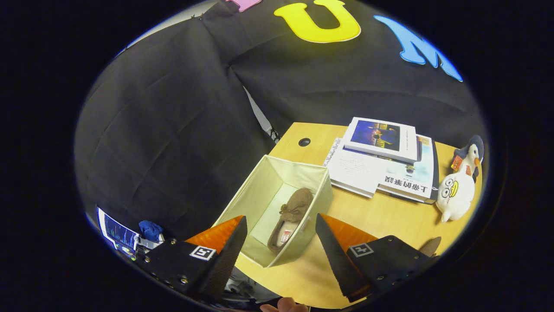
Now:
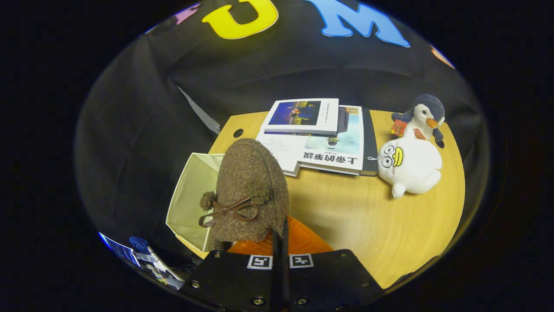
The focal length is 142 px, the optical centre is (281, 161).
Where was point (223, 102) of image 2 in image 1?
[289, 107]
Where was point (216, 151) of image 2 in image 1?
[277, 156]
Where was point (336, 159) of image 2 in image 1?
[412, 186]
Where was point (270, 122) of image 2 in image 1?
[352, 139]
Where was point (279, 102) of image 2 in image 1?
[358, 119]
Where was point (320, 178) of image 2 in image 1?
[389, 202]
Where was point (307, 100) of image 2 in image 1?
[387, 123]
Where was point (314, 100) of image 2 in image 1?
[393, 124]
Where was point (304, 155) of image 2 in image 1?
[386, 179]
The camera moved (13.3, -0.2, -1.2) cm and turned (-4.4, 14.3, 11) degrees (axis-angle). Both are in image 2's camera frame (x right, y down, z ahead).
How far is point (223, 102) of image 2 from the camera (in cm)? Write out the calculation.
Match in image 1: (289, 107)
Lens distortion: too large to triangulate
Estimated depth ≈ 74.9 cm
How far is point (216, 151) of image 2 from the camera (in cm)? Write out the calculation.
Match in image 1: (277, 156)
Lens distortion: too large to triangulate
Estimated depth ≈ 66.7 cm
